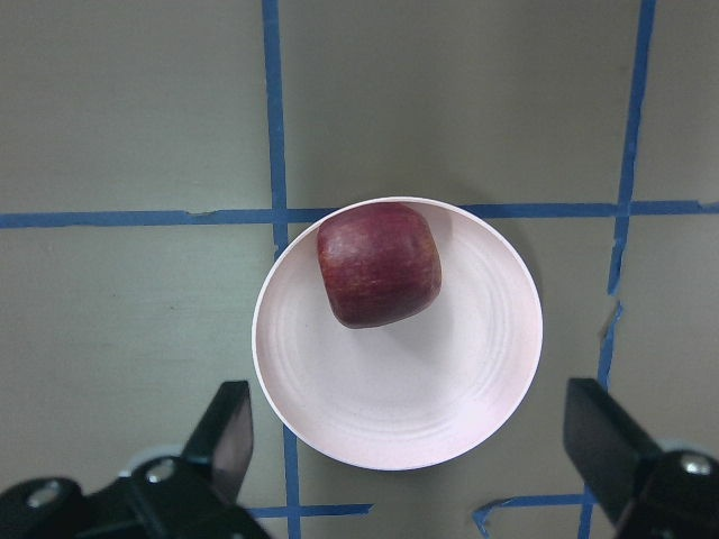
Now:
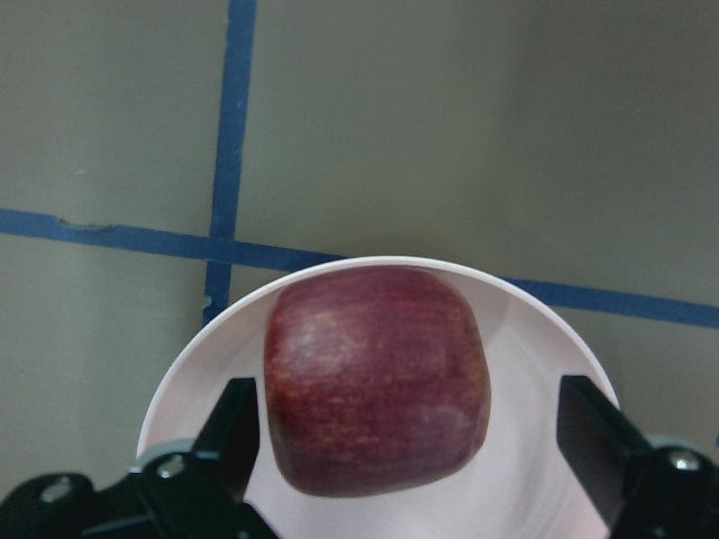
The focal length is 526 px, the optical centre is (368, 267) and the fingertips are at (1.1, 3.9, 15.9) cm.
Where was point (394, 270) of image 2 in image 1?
[379, 202]
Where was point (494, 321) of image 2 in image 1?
[445, 230]
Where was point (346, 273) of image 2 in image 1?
[354, 208]
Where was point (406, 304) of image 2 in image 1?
[385, 215]
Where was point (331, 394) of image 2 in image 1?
[354, 261]
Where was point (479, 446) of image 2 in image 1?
[438, 285]
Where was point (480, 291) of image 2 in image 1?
[431, 211]
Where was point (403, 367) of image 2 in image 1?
[387, 244]
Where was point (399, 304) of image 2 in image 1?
[382, 215]
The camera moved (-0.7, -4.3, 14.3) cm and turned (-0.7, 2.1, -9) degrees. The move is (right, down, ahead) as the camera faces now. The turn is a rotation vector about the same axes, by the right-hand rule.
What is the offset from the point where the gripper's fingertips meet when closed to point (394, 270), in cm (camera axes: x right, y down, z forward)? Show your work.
Match in image 1: (379, 202)
Lens distortion: small
With the camera's turn undone = (379, 202) rotated by (0.7, -2.1, 9) degrees = (370, 197)
Parallax in y = 197 − 270 = -73 px
Pixels from centre = 197 − 267 = -70 px
Depth = (focal length × move down − pixels from centre × move ahead) ÷ parallax = (526 × (-4.3) − (-70) × 14.3) ÷ (-73) = (-2261.8 − (-1001)) ÷ (-73) = -1260.8 ÷ (-73) = 17.3 cm
Right of the camera = (x − centre x) × depth ÷ focal length = (394 − 368) × 17.3 ÷ 526 = 0.9 cm
Down from the camera = (y − centre y) × depth ÷ focal length = (270 − 267) × 17.3 ÷ 526 = 0.1 cm
Offset = (right, down, depth) − fingertips = (0.9, 0.1, 17.3) − (1.1, 3.9, 15.9) = (-0.2, -3.8, 1.4) cm
Would closing now pinch that exact spot? no
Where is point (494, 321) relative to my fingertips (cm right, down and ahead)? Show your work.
Match in image 1: (445, 230)
Lens distortion: small
With the camera's turn undone = (445, 230) rotated by (0.7, -2.1, 9) degrees = (431, 235)
Parallax in y = 235 − 321 = -86 px
Pixels from centre = 235 − 267 = -32 px
Depth = (focal length × move down − pixels from centre × move ahead) ÷ parallax = (526 × (-4.3) − (-32) × 14.3) ÷ (-86) = (-2261.8 − (-457.6)) ÷ (-86) = -1804.2 ÷ (-86) = 21.0 cm
Right of the camera = (x − centre x) × depth ÷ focal length = (494 − 368) × 21.0 ÷ 526 = 5.0 cm
Down from the camera = (y − centre y) × depth ÷ focal length = (321 − 267) × 21.0 ÷ 526 = 2.2 cm
Offset = (right, down, depth) − fingertips = (5.0, 2.2, 21.0) − (1.1, 3.9, 15.9) = (3.9, -1.7, 5.1) cm
Would closing now pinch that exact spot? no
